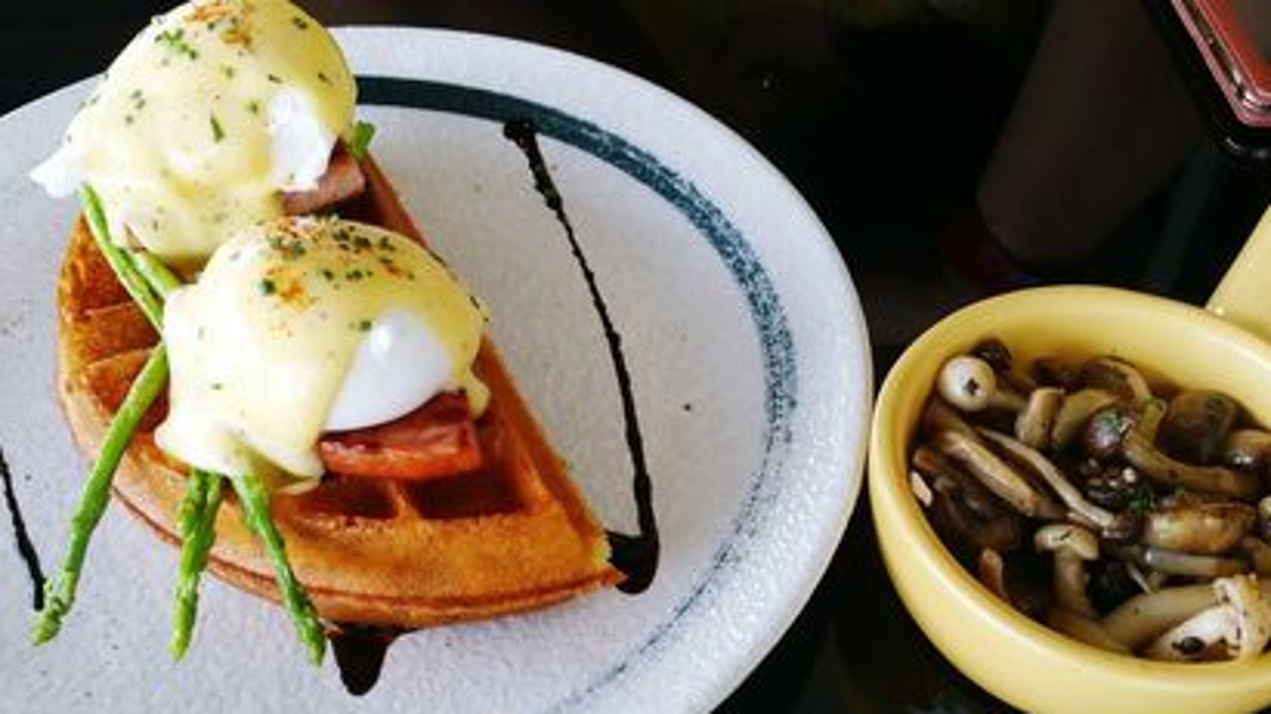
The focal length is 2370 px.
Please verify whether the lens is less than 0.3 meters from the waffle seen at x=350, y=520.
no
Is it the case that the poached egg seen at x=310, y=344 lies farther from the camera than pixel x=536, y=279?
no
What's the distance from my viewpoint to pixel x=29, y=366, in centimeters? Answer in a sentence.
In this image, the depth of pixel x=29, y=366 is roughly 63.3 centimeters.
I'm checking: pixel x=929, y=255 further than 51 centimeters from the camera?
yes
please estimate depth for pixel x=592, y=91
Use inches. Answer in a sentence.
Looking through the camera, pixel x=592, y=91 is about 26.8 inches away.
